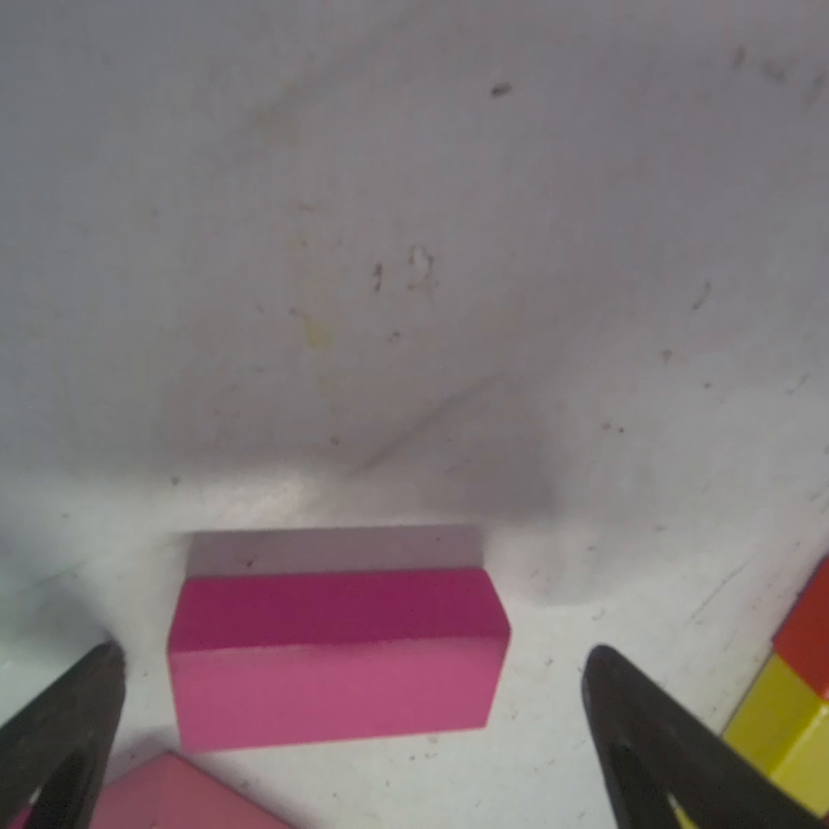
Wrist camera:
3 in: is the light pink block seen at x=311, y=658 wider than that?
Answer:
No.
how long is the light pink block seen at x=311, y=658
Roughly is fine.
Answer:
2 in.
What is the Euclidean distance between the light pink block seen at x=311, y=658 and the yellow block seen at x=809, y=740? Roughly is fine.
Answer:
5 in.
